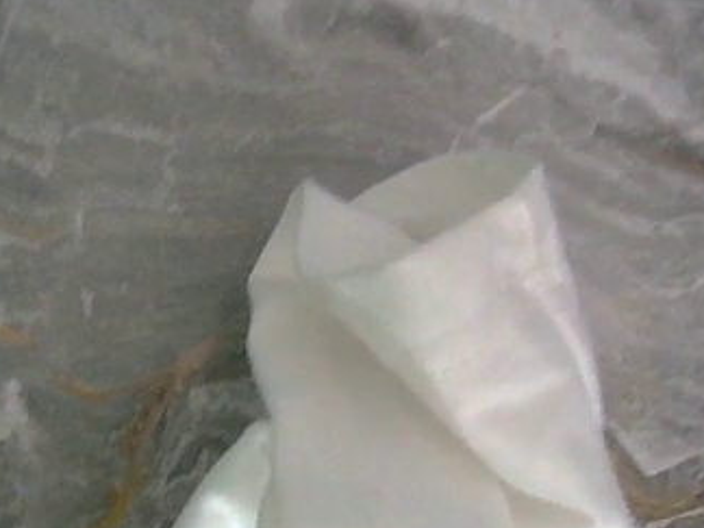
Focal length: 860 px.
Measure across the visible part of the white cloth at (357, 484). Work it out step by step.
Actual size: about 7.6 cm
Endpoints: (199, 489), (614, 478)
Size in the image = sqrt((614 - 199)^2 + (489 - 478)^2) = 415 px
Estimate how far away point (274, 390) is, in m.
0.146
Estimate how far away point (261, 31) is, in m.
0.196
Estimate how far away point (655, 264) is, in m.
0.218
